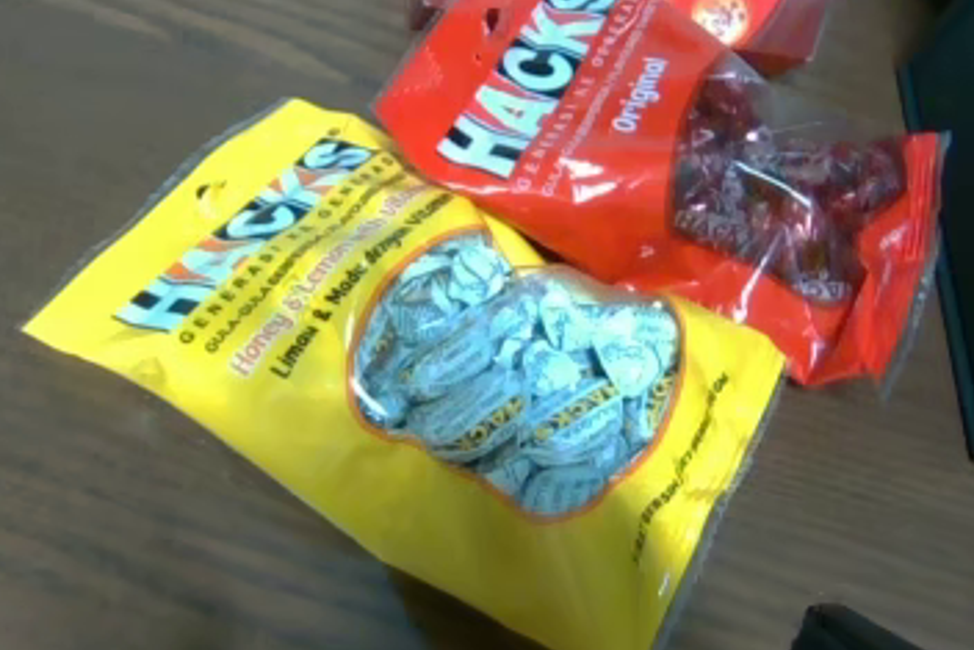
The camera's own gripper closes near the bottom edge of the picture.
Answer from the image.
> How much left-right adjustment before the fingers are lined up with the yellow bag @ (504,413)? Answer in m. Tell me briefly.
Estimate: 0.030 meters right.
> Tell me the distance from the camera to the yellow bag. Answer in m. Tell me briefly.
Estimated at 0.188 meters.
